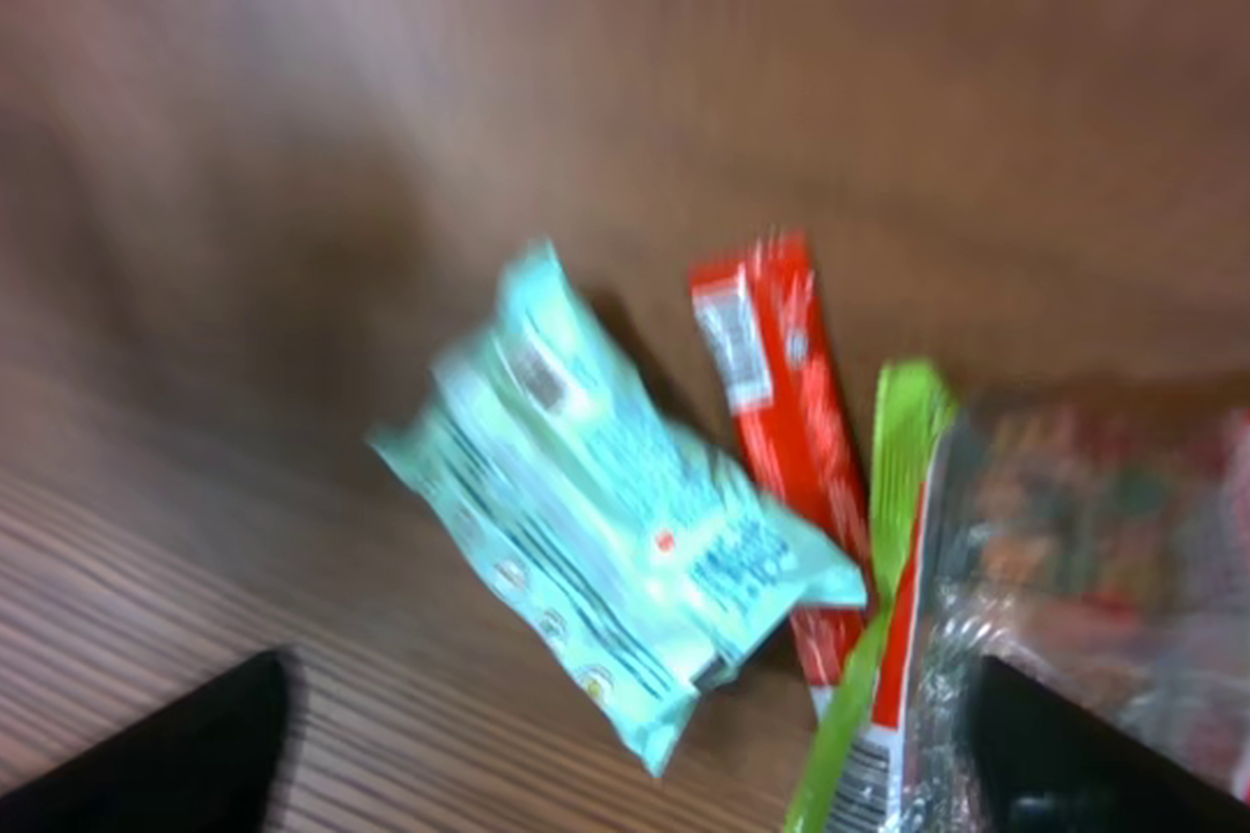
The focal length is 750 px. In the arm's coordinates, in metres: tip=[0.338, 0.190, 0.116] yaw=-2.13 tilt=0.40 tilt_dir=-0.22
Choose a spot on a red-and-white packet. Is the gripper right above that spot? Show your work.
Red-and-white packet: at (758, 311)
Where the gripper would land: (686, 525)
Gap right in the picture: about 0.019 m
Gap up in the picture: about 0.058 m
Picture right, in the arm's axes = (cos(yaw), sin(yaw)) = (cos(-2.13), sin(-2.13)) = (-0.531, -0.848)
Picture up, in the arm's axes = (-sin(yaw), cos(yaw)) = (0.848, -0.531)
Move = gap right * picture right + gap up * picture up = 0.019 * (-0.531, -0.848) + 0.058 * (0.848, -0.531) = (0.039, -0.047) m
Target = tip + move = (0.338, 0.190) + (0.039, -0.047) = (0.377, 0.143) m
Distance to move = sqrt(0.039^2 + (-0.047)^2) = 0.061 m
Lined up (within 0.02 m)? 0.061 >= 0.02, so no
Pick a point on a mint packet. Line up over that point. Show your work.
Mint packet: at (614, 524)
Where the gripper would land: (686, 525)
Gap right in the picture: about -0.019 m
Gap up in the picture: about 0.000 m
Picture right, in the arm's axes = (cos(yaw), sin(yaw)) = (cos(-2.13), sin(-2.13)) = (-0.531, -0.848)
Picture up, in the arm's axes = (-sin(yaw), cos(yaw)) = (0.848, -0.531)
Move = gap right * picture right + gap up * picture up = -0.019 * (-0.531, -0.848) + 0.000 * (0.848, -0.531) = (0.010, 0.016) m
Target = tip + move = (0.338, 0.190) + (0.010, 0.016) = (0.348, 0.206) m
Distance to move = sqrt(0.010^2 + 0.016^2) = 0.019 m
Already lined up (within 0.02 m)? 0.019 < 0.02, so yes
